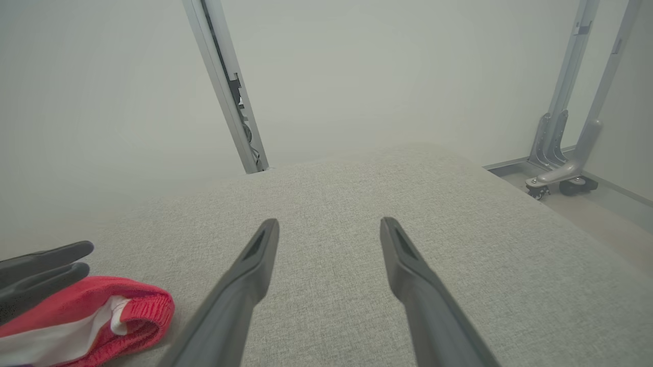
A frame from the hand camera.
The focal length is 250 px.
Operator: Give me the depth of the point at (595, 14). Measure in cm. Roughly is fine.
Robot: 68
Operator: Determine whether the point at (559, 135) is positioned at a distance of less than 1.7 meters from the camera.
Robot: Yep
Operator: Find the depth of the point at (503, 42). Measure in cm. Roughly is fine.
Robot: 69
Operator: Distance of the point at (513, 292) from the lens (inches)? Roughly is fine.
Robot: 8
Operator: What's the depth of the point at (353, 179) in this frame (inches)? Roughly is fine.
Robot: 15
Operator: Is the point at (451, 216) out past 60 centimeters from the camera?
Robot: Nope
